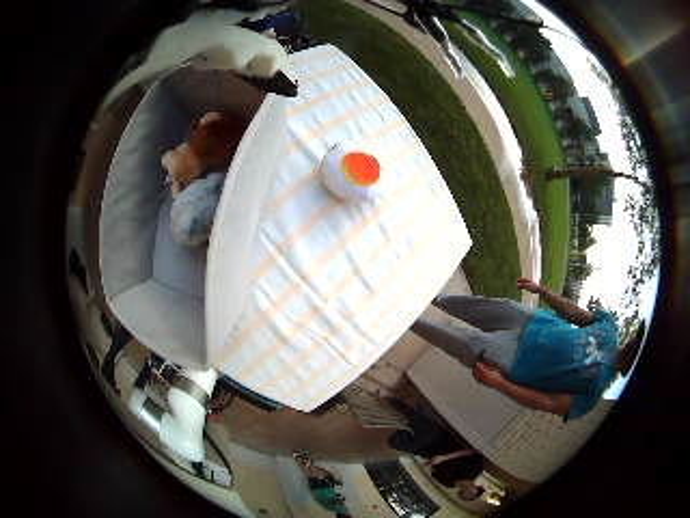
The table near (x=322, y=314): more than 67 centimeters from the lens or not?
no
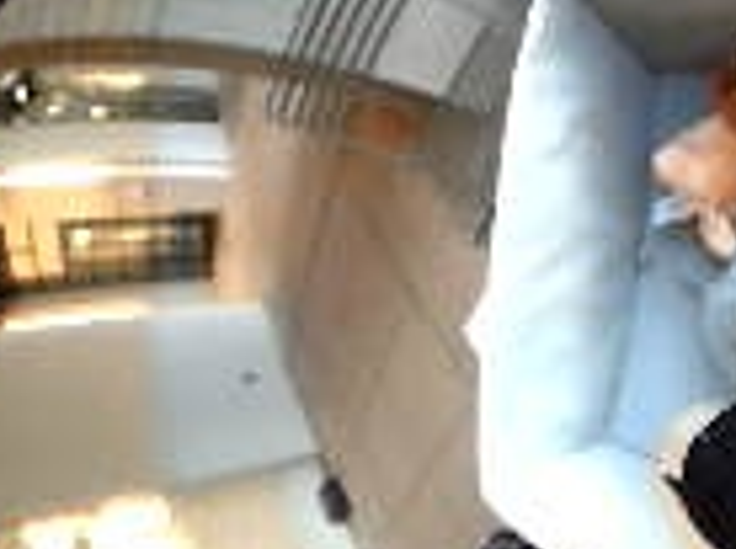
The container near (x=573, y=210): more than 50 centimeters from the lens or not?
no
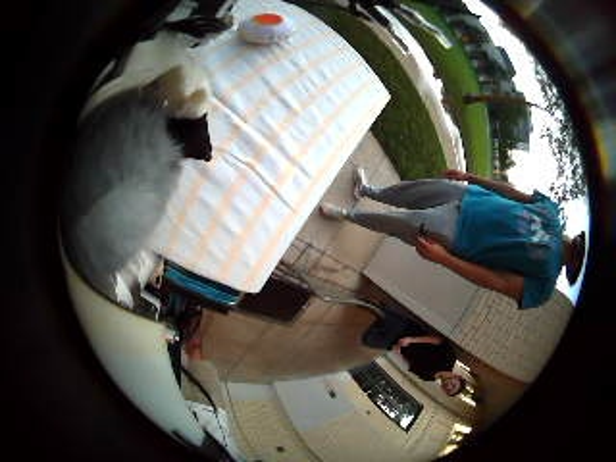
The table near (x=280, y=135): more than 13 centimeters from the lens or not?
yes
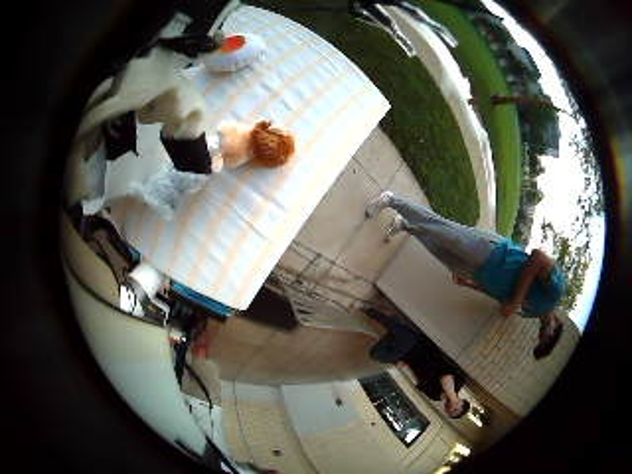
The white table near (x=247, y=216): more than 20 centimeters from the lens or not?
yes
